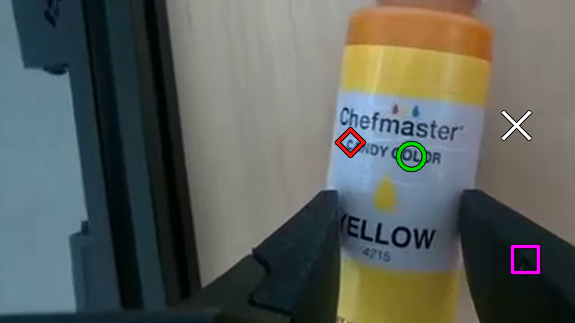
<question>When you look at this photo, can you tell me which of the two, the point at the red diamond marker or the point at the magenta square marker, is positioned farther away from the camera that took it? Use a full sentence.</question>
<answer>In this photo, of the point at the red diamond marker and the point at the magenta square marker, the more distant one is the point at the red diamond marker.</answer>
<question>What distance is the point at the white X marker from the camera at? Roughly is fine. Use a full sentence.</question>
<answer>The distance from the camera to the point at the white X marker is 105 millimetres.</answer>
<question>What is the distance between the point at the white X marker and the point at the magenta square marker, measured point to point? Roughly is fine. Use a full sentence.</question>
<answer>The 3D distance between the point at the white X marker and the point at the magenta square marker comes to 44 millimetres.</answer>
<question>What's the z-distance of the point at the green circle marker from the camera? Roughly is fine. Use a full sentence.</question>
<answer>Looking through the camera, the point at the green circle marker is about 90 millimetres away.</answer>
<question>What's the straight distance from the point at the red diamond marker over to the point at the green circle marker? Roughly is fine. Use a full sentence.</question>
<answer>The vector from the point at the red diamond marker to the point at the green circle marker has a length of 12 millimetres.</answer>
